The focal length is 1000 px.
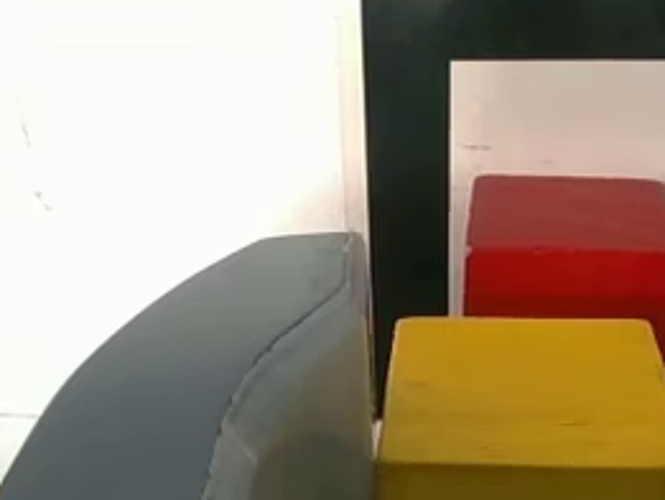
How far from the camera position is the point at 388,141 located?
21.8 cm

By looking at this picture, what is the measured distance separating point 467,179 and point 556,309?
0.151ft

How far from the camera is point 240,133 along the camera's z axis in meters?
0.22

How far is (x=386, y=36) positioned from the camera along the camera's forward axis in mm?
210

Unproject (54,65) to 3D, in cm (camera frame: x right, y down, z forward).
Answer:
(-6.1, -4.0, 22.4)

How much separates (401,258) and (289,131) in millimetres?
38

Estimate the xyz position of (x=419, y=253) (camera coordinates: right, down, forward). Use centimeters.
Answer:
(2.0, 0.1, 22.8)

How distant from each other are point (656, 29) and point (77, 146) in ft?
0.42

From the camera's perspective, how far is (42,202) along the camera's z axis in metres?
0.24

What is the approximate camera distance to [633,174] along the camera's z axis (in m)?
0.21

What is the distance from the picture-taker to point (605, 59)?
205mm

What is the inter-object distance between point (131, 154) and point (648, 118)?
4.46 inches

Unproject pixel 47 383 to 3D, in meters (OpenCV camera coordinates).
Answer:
(-0.074, 0.035, 0.258)

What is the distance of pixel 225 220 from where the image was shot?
232 mm

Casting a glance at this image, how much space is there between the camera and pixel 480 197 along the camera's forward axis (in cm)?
20.6

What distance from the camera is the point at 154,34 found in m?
0.22

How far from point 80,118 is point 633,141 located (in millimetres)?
121
